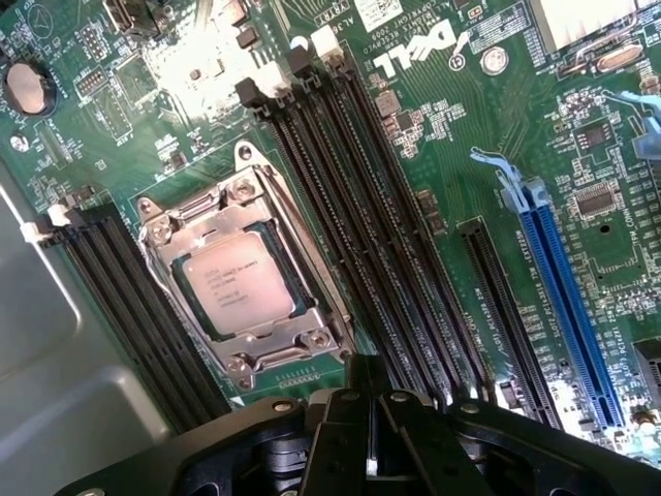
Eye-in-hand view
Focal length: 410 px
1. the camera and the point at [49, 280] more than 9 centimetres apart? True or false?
true
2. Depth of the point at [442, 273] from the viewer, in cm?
approximately 15.2 centimetres
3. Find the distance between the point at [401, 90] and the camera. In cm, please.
approximately 13.7 centimetres
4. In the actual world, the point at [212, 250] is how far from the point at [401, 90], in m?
approximately 0.096 metres
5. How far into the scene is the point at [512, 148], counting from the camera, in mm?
approximately 134 millimetres
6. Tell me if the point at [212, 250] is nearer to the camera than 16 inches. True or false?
true
